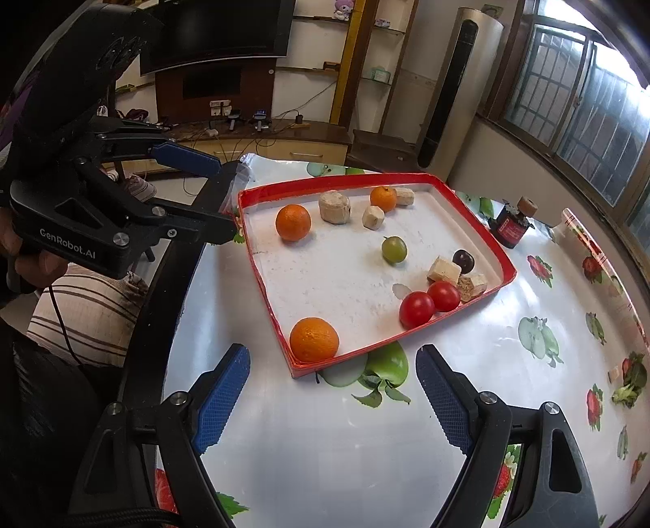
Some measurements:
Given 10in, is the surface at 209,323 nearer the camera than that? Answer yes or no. Yes
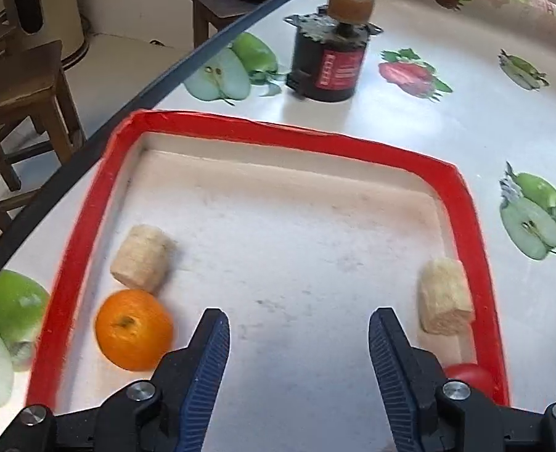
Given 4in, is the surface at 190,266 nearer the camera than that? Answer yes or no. No
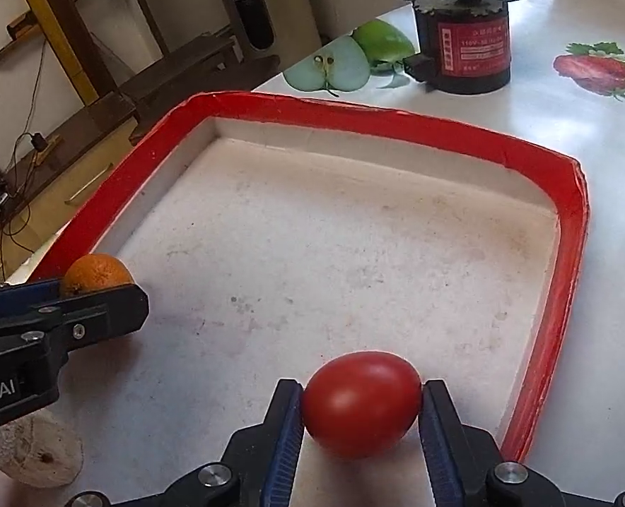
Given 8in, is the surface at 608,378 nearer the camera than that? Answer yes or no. Yes
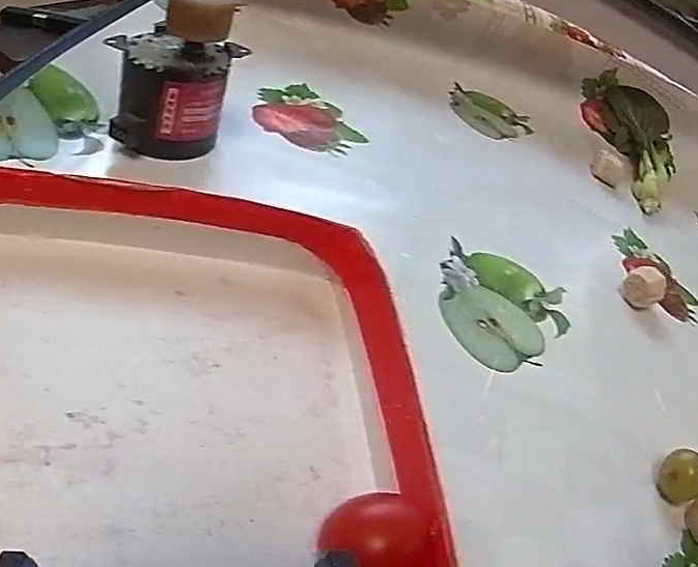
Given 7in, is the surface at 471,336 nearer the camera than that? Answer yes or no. No
